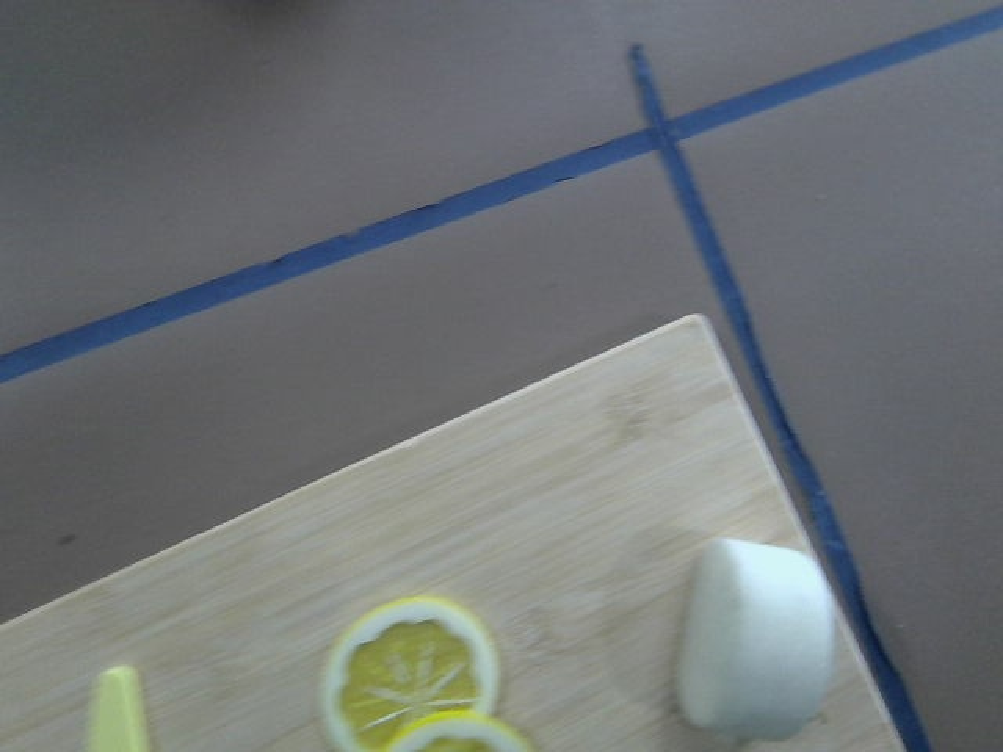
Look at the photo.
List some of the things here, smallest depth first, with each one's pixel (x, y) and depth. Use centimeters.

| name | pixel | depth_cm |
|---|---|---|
| white block | [756, 658] | 22.5 |
| yellow-green plastic handle | [116, 716] | 24.0 |
| yellow lemon slice | [405, 661] | 25.0 |
| wooden cutting board | [574, 509] | 26.5 |

